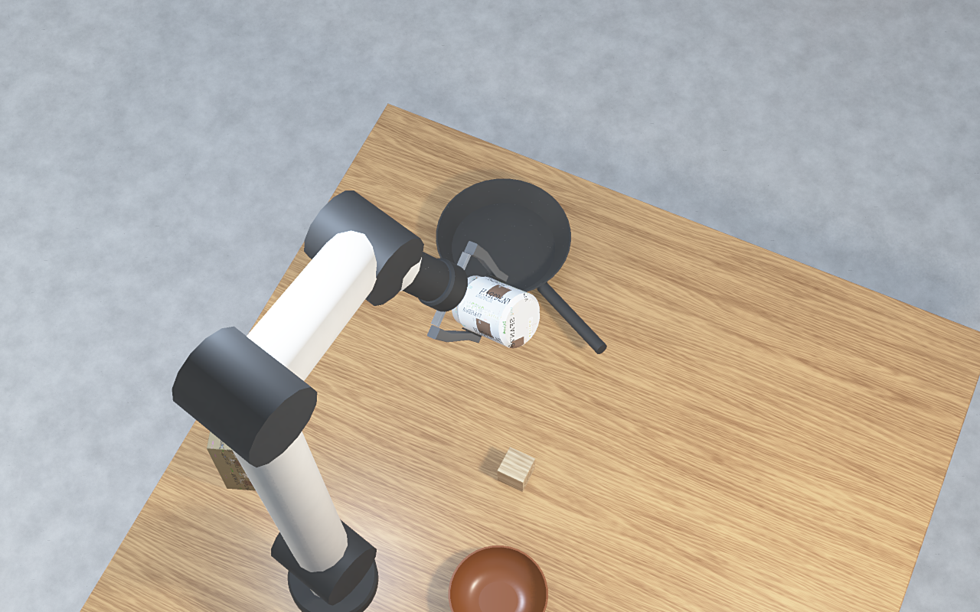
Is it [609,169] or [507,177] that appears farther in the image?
[609,169]

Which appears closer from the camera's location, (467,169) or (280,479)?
(280,479)

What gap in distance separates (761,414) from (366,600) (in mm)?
730

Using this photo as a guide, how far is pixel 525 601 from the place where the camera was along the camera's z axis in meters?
2.243

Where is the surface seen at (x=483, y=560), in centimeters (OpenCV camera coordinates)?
(-1.0, 40.6, 225.7)

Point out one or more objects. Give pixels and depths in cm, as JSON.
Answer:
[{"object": "jar", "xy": [498, 311], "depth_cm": 204.2}]

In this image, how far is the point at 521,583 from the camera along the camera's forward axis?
2255 mm

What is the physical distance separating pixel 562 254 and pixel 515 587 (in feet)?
1.973

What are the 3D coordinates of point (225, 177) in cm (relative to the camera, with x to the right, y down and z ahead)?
(-64.8, -31.6, 346.9)

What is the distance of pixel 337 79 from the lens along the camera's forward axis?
3.601 meters

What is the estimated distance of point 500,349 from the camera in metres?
2.451

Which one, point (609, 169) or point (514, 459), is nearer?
point (514, 459)

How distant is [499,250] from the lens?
8.324 ft

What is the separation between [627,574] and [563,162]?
56.86 inches

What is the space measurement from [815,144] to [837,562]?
149.1 cm

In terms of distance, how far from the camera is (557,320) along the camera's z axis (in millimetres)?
2477

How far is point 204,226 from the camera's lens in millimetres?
3406

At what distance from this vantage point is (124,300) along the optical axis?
3315 millimetres
